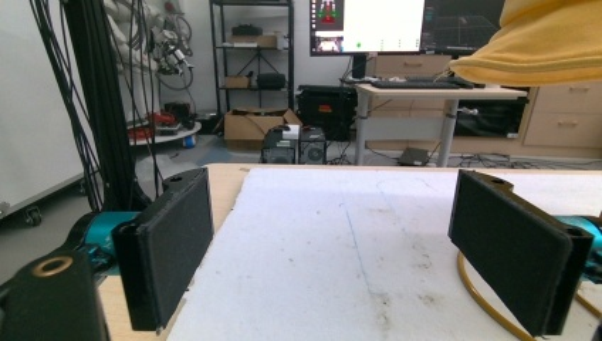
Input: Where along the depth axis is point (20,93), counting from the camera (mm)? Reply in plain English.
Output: In this image, the depth of point (20,93) is roughly 1483 mm.
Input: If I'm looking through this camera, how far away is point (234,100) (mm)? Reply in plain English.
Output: The camera sees point (234,100) at a depth of 3271 mm.
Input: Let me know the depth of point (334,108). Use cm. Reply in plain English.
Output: The depth of point (334,108) is 281.6 cm.
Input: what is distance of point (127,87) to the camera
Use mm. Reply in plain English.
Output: The distance from the camera to point (127,87) is 2504 mm.
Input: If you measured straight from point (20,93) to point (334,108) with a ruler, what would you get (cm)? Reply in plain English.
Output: From point (20,93) to point (334,108) it is 213.8 cm.
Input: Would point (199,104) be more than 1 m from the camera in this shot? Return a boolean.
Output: True
